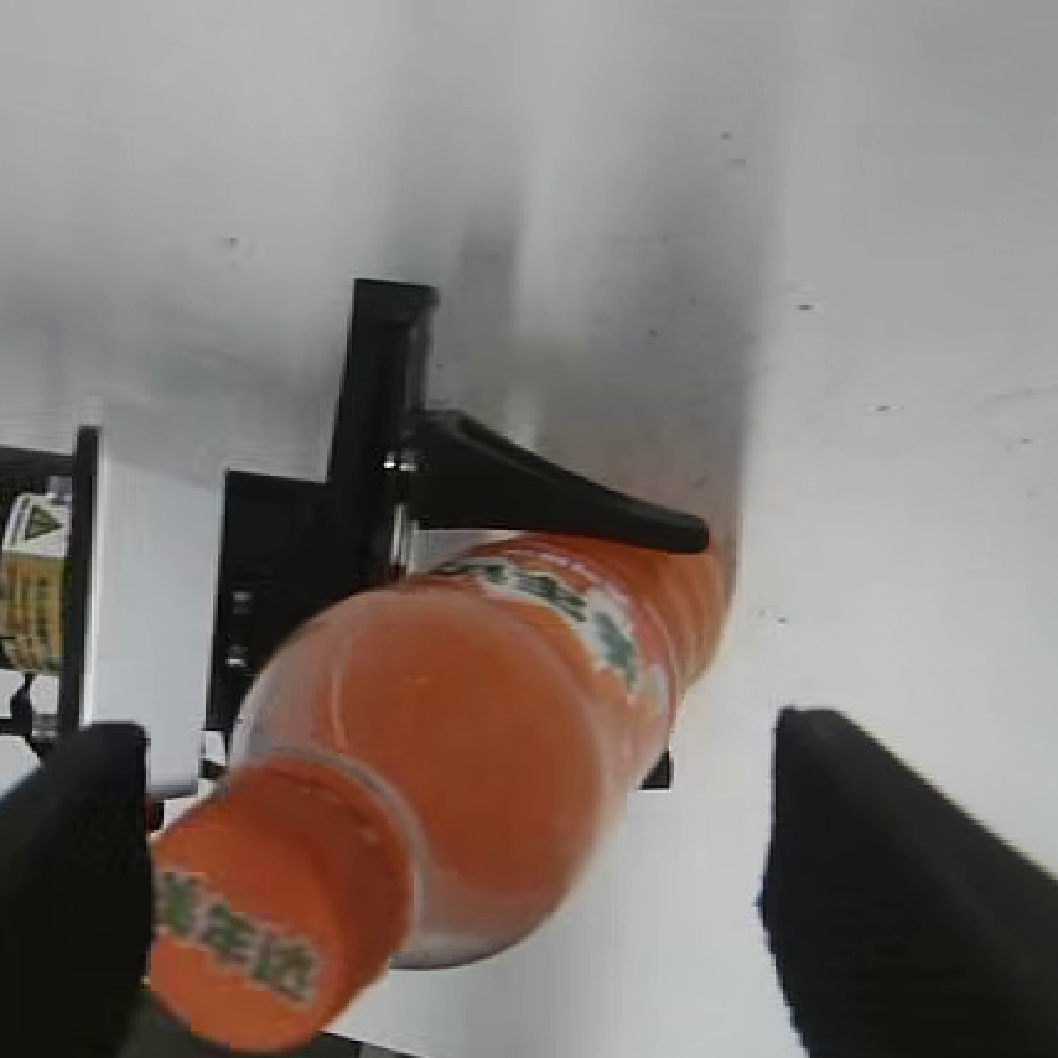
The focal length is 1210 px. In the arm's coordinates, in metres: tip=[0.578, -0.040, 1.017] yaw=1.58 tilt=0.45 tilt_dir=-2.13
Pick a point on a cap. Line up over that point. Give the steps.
Cap: pixel (281, 910)
Spot straight below the gripper: (768, 485)
Error right in the picture ≈ -0.021 m
Error up in the picture ≈ -0.016 m
Picture right, in the arm's axes = (cos(yaw), sin(yaw)) = (cos(1.58), sin(1.58)) = (-0.009, 1.000)
Picture up, in the arm's axes = (-sin(yaw), cos(yaw)) = (-1.000, -0.009)
Move = error right × picture right + error up × picture up = -0.021 × (-0.009, 1.000) + (-0.016) × (-1.000, -0.009) = (0.016, -0.021) m
Goal = tip + move = (0.578, -0.040) + (0.016, -0.021) = (0.594, -0.061) m
Distance to move = √(0.016² + (-0.021)²) = 0.026 m
Lined up before moving (within 0.02 m)? 0.026 ≥ 0.02, so no
